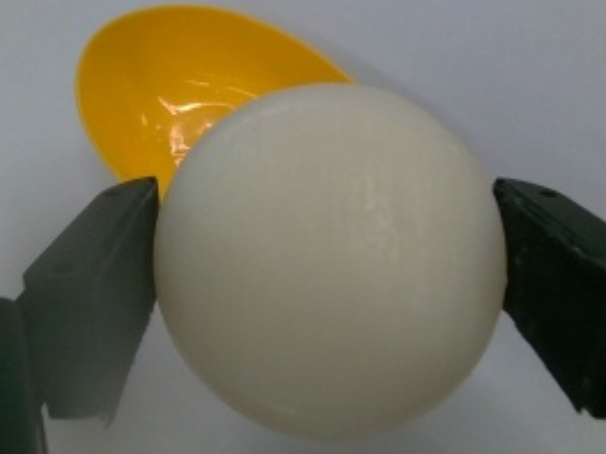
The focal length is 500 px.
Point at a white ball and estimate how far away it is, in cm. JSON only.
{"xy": [331, 241], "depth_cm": 7.5}
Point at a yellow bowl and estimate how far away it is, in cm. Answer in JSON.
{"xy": [180, 60], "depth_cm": 18.8}
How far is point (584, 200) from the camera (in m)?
0.20
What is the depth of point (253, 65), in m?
0.19
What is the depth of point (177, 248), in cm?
8.1
